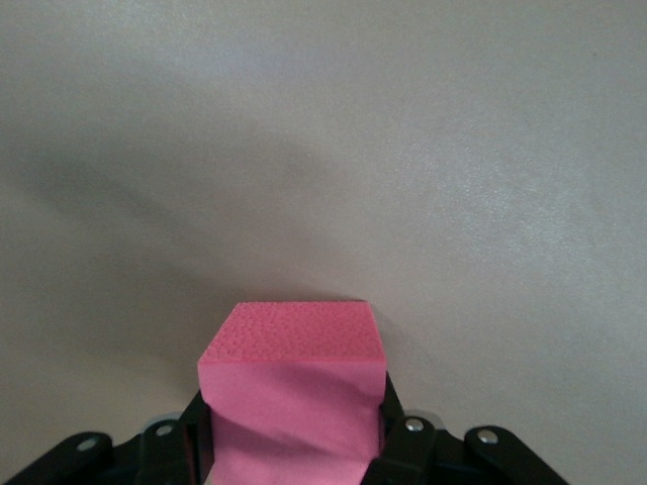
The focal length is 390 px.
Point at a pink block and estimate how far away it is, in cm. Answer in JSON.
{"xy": [293, 373], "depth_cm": 12.5}
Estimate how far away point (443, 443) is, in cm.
11.1
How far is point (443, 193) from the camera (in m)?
0.17
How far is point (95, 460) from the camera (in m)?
0.10
